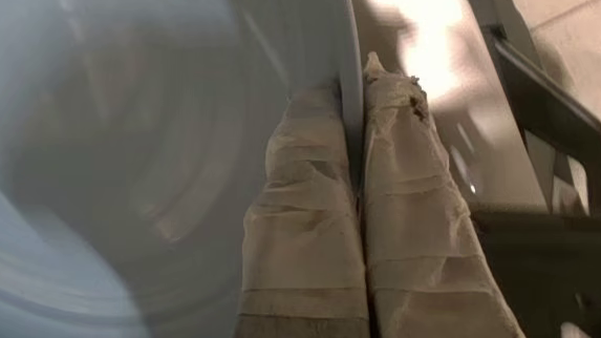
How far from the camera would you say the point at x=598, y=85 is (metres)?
About 0.700 metres
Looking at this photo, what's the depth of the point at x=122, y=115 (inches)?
About 6.8 inches
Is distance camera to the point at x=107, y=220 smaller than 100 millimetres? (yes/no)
No
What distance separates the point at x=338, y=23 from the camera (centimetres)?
About 11.7 centimetres
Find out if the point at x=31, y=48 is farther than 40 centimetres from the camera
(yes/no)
No
